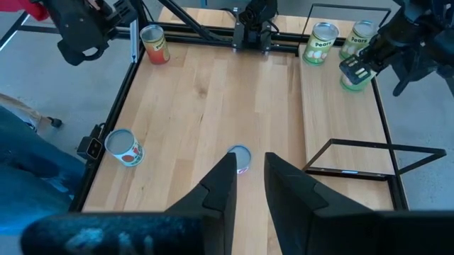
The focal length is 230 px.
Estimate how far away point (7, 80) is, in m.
1.676
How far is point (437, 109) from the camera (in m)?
1.686
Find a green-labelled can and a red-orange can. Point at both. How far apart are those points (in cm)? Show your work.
Green-labelled can: at (363, 32), depth ≈ 61.2 cm
Red-orange can: at (152, 32), depth ≈ 67.4 cm
Offset in the image plane ≈ 59.0 cm
Depth offset = 67.4 - 61.2 = 6.2 cm
Straight-line distance = sqrt(offset in the image plane^2 + depth offset^2) = sqrt(59.0^2 + 6.2^2) = 59.3 cm
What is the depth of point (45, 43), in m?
1.881
